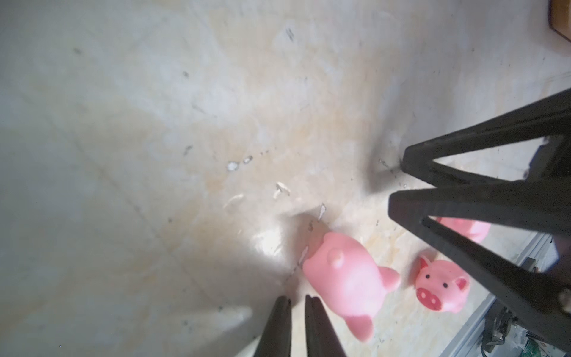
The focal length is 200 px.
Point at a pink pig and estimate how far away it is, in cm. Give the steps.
Position in the image: (343, 274)
Endpoints: (330, 309), (371, 256)
Apparent span = √((371 - 330)² + (309 - 256)²) = 67 px
Physical span ≈ 2.6 cm
Distance from the camera = focal length · physical span / apparent span = 200 · 2.6 / 67 = 7.8 cm
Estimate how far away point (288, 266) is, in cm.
9.2
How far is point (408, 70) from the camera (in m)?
0.11
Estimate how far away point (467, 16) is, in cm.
13.4
